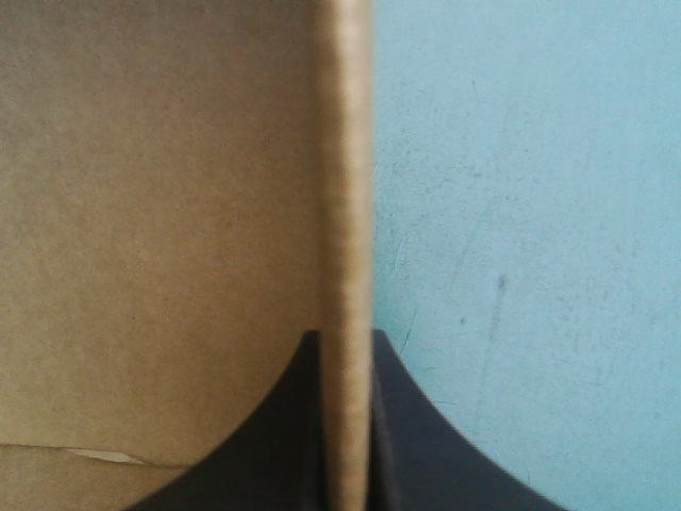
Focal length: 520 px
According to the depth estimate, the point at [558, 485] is 33.3cm from the camera.
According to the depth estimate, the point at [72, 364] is 16.0cm from the camera.
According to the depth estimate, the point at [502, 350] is 34.8cm from the camera.
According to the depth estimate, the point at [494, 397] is 34.3cm from the camera.
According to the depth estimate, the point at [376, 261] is 36.1cm from the camera.
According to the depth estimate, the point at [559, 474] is 33.4cm from the camera.
